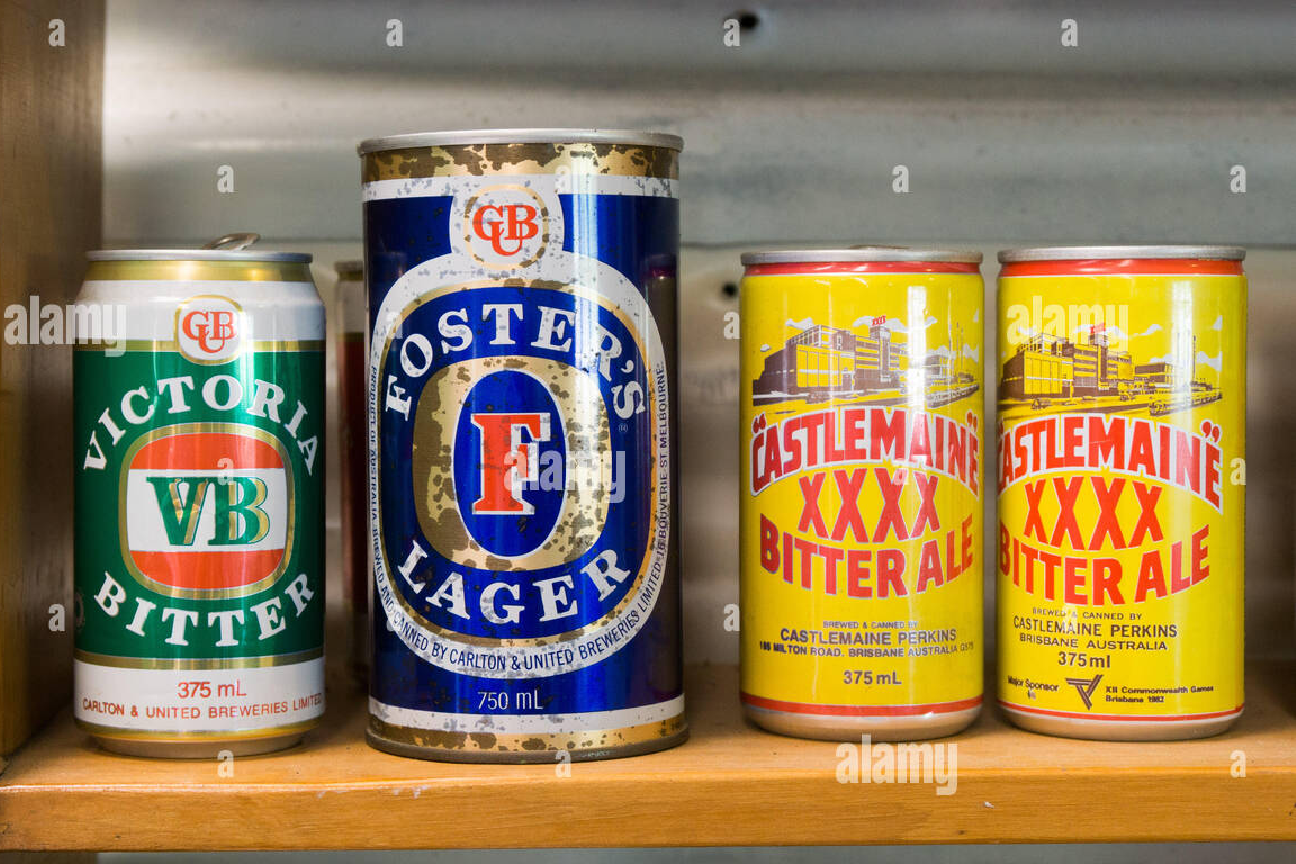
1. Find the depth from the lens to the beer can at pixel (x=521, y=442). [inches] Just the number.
21.9
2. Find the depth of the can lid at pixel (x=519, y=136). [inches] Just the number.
21.6
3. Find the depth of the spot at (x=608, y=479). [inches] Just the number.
22.1
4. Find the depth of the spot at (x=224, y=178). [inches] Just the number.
26.7
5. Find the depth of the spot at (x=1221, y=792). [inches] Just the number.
21.7
